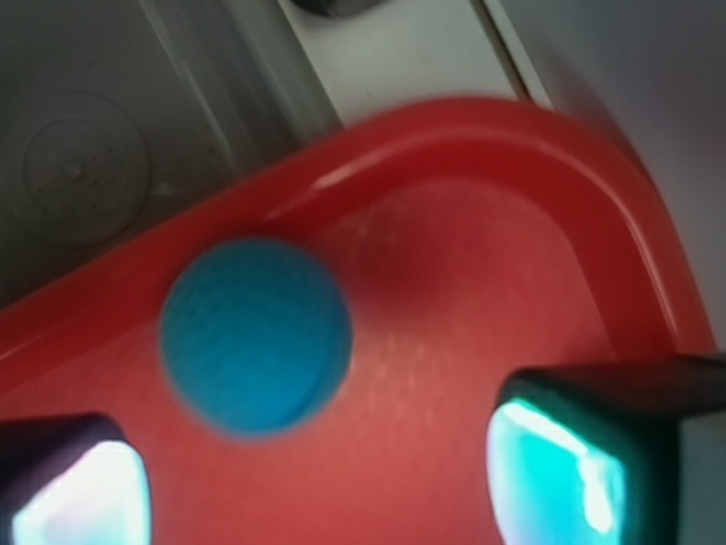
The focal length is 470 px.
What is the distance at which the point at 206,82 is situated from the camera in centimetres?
11.6

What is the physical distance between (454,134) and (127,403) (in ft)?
0.355

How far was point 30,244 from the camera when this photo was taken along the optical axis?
4.42 inches

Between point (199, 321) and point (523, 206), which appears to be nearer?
point (199, 321)

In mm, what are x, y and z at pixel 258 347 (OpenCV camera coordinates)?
(-19, 14, 86)

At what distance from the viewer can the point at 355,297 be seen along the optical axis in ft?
0.407

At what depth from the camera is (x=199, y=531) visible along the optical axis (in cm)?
12.2

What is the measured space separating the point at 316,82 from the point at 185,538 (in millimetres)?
129

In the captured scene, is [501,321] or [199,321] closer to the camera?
[199,321]

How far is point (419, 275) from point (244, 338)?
0.056 metres

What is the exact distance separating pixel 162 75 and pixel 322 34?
0.043 metres

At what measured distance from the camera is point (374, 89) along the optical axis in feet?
0.400

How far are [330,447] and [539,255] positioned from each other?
0.077 meters

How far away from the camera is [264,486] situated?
124 millimetres

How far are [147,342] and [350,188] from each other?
66 millimetres

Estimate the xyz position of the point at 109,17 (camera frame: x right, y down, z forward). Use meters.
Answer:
(-0.065, -0.066, 0.112)

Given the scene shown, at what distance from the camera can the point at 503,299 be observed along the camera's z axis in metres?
0.130

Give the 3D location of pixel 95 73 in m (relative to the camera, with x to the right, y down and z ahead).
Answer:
(-0.069, -0.052, 0.112)

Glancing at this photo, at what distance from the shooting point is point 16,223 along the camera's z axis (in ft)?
0.366

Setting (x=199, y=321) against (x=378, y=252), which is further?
(x=378, y=252)

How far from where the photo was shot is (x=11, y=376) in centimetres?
10.8
